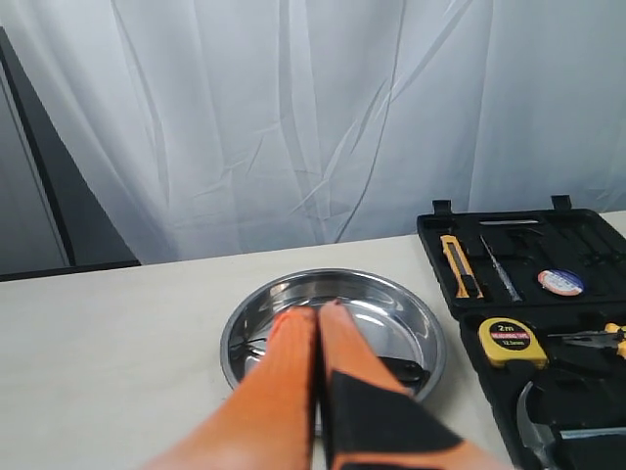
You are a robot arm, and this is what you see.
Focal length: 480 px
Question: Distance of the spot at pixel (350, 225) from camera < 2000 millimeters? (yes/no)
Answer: yes

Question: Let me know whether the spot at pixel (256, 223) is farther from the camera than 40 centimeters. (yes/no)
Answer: yes

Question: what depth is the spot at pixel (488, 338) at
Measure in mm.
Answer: Approximately 510 millimeters.

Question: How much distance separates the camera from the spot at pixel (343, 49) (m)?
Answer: That's 0.681 meters.

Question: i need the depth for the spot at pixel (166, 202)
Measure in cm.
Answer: I'd say 75.8 centimeters.

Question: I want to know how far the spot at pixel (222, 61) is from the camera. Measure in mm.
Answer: Its depth is about 671 millimeters.

